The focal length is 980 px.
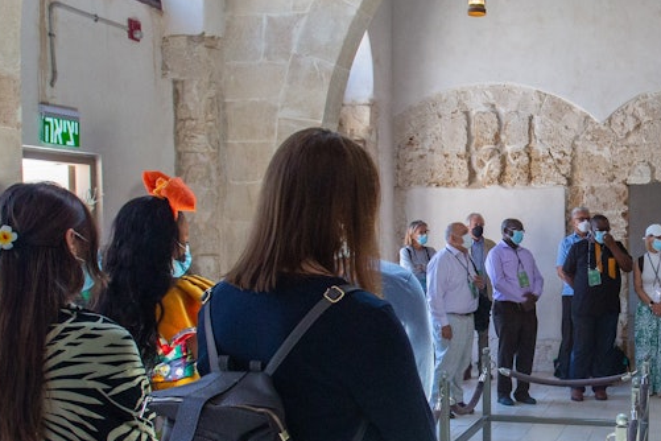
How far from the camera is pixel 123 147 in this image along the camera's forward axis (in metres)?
7.00

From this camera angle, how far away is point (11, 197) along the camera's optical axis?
2075 millimetres

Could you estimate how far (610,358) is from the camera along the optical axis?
28.9 ft

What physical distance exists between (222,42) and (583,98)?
4.78 m

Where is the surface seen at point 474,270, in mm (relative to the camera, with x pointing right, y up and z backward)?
(1276, -437, -8583)

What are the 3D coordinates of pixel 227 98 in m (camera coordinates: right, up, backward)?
(-0.76, 0.93, -7.62)

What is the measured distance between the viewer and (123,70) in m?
7.01

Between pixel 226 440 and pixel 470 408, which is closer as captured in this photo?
pixel 226 440

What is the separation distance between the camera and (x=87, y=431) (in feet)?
6.68

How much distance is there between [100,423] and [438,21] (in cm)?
984

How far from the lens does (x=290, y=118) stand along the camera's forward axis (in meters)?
7.46

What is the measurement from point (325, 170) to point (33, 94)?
4624 millimetres

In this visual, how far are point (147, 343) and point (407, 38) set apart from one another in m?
9.14

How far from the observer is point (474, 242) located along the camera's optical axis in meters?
9.74

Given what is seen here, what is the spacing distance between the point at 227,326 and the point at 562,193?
941 centimetres

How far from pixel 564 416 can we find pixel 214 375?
20.3 feet

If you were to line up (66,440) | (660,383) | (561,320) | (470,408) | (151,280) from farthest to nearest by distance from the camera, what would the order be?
(561,320)
(660,383)
(470,408)
(151,280)
(66,440)

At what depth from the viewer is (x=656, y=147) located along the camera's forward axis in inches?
411

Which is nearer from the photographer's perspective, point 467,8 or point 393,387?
point 393,387

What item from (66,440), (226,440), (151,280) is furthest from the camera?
(151,280)

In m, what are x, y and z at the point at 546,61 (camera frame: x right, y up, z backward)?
(2.44, 1.80, -10.87)

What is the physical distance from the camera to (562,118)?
1082 cm
